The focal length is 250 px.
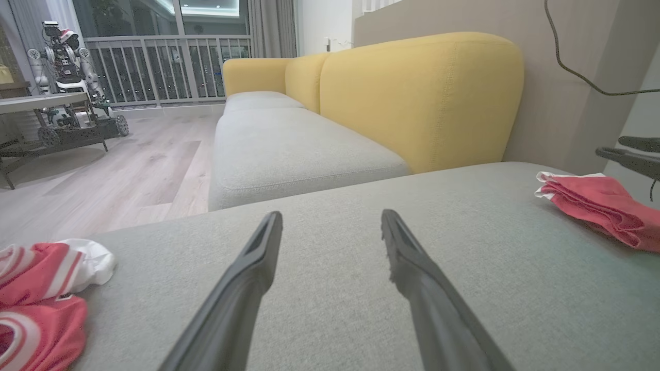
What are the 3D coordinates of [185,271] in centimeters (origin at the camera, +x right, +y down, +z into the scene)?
(-16.5, 8.5, 28.3)

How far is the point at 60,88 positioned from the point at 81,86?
15.5 cm

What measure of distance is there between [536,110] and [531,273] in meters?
0.677

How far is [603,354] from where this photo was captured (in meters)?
0.200

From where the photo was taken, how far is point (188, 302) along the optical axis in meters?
0.243

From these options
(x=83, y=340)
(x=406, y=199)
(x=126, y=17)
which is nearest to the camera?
(x=83, y=340)

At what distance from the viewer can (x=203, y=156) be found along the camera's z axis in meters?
1.881

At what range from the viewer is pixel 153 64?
3251 mm

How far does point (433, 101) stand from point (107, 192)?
5.424 feet

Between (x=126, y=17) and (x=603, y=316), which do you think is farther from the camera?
(x=126, y=17)

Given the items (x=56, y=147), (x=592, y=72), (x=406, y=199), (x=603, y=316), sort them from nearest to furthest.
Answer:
(x=603, y=316)
(x=406, y=199)
(x=592, y=72)
(x=56, y=147)

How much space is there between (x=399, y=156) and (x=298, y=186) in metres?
0.364

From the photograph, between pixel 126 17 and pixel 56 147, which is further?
pixel 126 17

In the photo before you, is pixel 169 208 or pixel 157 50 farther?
pixel 157 50

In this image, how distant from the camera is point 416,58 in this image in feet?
2.438

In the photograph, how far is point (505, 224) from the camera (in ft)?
1.157

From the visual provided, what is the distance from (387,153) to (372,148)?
0.173 ft

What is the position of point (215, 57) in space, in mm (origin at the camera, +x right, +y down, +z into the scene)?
(-1584, -1923, 3418)

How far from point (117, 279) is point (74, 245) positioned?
0.275ft

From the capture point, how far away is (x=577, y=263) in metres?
0.288

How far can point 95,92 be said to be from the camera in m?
2.235

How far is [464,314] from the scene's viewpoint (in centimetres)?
6.1

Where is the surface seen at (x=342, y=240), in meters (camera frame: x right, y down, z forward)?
(0.016, 0.057, 0.323)
